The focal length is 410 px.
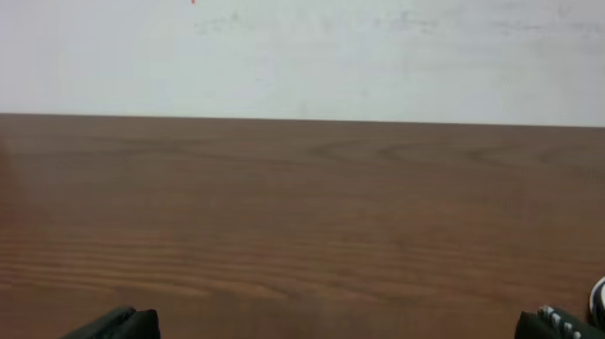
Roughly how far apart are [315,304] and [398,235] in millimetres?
112

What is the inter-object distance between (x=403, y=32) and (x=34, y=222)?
47.1 cm

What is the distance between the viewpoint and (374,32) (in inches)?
21.46

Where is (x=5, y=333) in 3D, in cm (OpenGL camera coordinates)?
(-20.7, -11.5, -30.2)

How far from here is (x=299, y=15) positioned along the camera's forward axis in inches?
21.58

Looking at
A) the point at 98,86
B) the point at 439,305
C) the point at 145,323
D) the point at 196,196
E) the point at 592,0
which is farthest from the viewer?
the point at 98,86

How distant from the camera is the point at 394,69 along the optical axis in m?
0.565

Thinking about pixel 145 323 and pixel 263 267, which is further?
pixel 263 267

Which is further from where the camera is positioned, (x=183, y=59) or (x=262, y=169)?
(x=183, y=59)

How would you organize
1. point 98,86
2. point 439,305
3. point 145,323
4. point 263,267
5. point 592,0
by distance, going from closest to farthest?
point 145,323
point 439,305
point 263,267
point 592,0
point 98,86

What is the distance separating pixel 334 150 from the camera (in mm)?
532

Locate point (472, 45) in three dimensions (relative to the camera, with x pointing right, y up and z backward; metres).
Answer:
(0.226, 0.166, -0.536)

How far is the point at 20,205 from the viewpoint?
17.56 inches

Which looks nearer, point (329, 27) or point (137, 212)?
point (137, 212)

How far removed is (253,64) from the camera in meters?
0.587

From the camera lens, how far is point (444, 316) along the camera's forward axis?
29.2 cm

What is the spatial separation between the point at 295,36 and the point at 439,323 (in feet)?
1.354

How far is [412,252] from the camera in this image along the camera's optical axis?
357mm

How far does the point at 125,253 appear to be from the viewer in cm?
37.2

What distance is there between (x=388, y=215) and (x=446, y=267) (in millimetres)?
86

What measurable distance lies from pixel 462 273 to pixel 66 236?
35.7cm

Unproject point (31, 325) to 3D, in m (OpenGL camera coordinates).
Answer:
(-0.193, -0.112, -0.307)

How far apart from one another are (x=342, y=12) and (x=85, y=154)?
37.2cm
